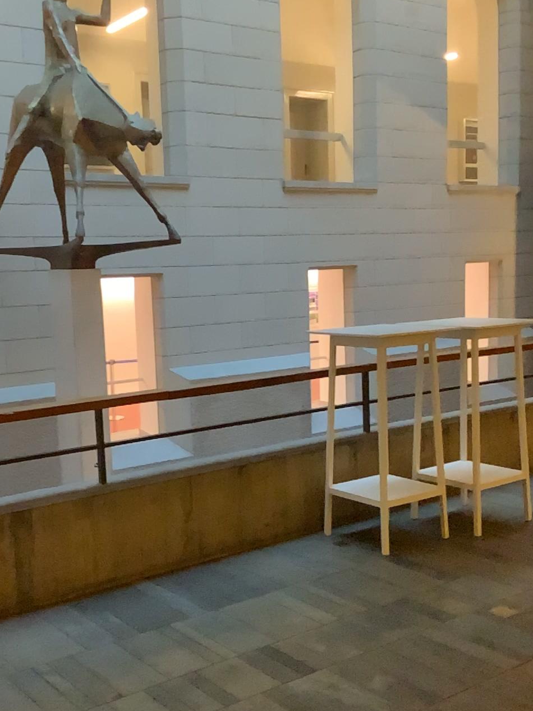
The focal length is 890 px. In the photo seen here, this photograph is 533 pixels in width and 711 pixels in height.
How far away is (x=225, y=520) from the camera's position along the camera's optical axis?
4.83m

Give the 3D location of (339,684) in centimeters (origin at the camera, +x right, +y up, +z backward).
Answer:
(27, -121, -326)

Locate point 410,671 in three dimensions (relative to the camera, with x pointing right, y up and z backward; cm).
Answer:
(54, -119, -335)

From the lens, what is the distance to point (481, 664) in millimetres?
3399

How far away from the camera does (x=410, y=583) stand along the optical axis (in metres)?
4.27

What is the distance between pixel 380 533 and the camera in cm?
469

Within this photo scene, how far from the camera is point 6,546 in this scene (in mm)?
4055

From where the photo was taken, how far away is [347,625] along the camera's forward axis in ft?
12.5

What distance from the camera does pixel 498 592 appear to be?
13.5ft

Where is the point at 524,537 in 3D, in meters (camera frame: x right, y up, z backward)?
(1.39, -0.99, -4.86)

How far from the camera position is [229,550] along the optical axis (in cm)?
486

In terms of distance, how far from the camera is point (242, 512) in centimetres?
489
